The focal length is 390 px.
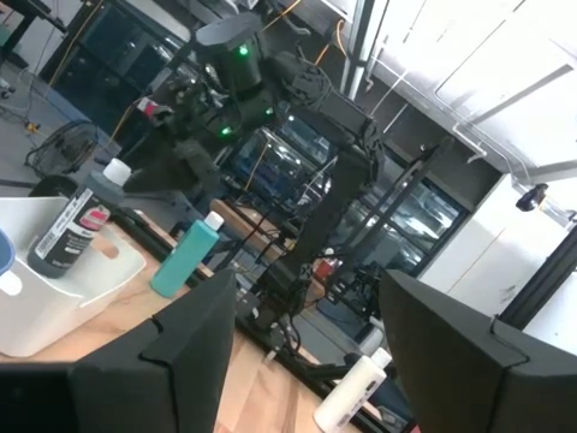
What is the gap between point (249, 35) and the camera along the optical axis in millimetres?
425

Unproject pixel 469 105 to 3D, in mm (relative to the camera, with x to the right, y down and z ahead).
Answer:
(1903, -1170, 4132)

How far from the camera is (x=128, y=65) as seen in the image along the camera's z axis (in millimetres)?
4502

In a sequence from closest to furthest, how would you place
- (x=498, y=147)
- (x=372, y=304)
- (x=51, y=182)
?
(x=51, y=182)
(x=372, y=304)
(x=498, y=147)

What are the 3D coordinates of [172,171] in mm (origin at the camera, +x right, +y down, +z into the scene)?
(-132, -51, 442)

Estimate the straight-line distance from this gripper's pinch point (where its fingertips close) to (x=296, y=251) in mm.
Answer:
643

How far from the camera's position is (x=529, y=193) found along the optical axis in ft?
14.061

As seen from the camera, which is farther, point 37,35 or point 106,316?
point 37,35

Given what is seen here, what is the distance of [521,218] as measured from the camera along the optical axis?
14.679ft

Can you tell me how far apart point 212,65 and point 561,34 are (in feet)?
10.693

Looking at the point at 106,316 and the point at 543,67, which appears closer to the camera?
the point at 106,316

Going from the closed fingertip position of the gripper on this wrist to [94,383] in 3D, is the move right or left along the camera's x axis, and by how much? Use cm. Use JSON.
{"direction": "left", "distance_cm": 2.6}

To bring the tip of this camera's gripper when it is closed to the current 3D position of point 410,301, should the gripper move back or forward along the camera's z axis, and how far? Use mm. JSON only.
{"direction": "back", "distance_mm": 21}

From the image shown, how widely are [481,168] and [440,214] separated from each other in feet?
2.368

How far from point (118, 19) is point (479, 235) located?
16.013ft

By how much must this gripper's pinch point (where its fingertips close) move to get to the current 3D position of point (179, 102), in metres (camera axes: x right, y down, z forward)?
(-0.132, -0.150, 0.333)

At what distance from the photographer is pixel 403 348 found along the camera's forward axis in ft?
0.299

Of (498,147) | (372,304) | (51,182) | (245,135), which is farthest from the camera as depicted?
(498,147)

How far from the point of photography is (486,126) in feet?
13.974

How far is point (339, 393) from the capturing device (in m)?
0.641

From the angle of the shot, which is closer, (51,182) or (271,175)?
(51,182)

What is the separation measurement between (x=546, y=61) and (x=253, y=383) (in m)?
3.522

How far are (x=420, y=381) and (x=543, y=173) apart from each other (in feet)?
15.970

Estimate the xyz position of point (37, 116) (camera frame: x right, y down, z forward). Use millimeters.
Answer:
(-2484, -995, 3786)

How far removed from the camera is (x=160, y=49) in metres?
4.518

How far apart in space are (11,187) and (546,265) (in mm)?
2839

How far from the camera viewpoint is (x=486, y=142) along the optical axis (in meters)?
4.444
